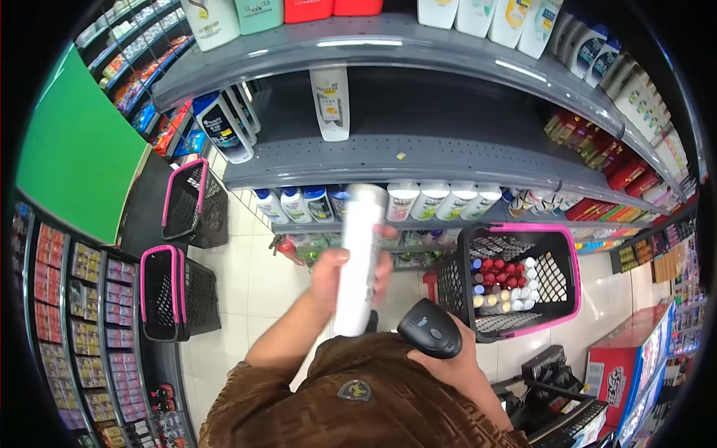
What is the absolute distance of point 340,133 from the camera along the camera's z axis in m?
0.449

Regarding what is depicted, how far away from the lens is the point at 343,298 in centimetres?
31.0

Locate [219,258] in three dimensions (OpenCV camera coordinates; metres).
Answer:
(-1.107, 0.167, 1.517)

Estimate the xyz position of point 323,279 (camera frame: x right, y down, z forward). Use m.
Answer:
(-0.053, 0.058, 0.308)

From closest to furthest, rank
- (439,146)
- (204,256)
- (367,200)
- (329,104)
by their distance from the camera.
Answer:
(367,200)
(329,104)
(439,146)
(204,256)

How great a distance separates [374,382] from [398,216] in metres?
0.532

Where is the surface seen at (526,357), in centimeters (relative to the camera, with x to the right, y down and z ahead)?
(128.2, 94.7, 126.8)

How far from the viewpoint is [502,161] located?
478 mm

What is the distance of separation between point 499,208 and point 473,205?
23.4 cm

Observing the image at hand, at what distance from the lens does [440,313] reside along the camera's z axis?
0.925 feet

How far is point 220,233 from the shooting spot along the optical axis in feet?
4.823

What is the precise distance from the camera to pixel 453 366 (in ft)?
0.920

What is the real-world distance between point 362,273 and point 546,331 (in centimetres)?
198.8

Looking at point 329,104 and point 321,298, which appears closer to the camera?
point 321,298

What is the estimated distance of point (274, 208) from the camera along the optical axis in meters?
0.650

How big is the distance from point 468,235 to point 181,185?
180.7 cm

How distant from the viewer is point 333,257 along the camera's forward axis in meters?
0.293

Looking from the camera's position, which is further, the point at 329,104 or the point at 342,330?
the point at 329,104

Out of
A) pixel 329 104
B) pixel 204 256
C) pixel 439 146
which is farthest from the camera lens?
pixel 204 256

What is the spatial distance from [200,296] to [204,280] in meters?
0.130

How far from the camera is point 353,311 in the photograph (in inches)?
11.98

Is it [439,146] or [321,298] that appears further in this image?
[439,146]

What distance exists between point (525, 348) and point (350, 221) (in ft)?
6.114
